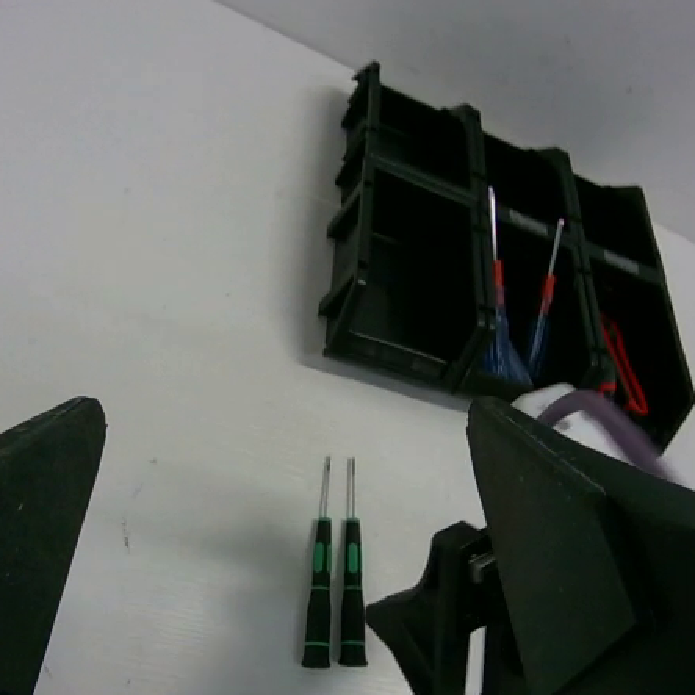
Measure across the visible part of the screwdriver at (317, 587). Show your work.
True size ≈ 11.8 cm
Edges: (315, 667), (321, 489)
Size in pixels = √((321 - 315)² + (667 - 489)²) = 178 px
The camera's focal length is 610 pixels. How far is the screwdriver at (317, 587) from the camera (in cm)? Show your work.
Distance = focal length × true size / size in pixels = 610 × 11.8 / 178 = 40.4 cm
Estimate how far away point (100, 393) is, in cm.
42.0
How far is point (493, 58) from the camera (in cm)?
68.6
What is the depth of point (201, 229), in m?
0.520
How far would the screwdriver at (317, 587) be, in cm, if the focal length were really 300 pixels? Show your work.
Distance = focal length × true size / size in pixels = 300 × 11.8 / 178 = 19.9 cm
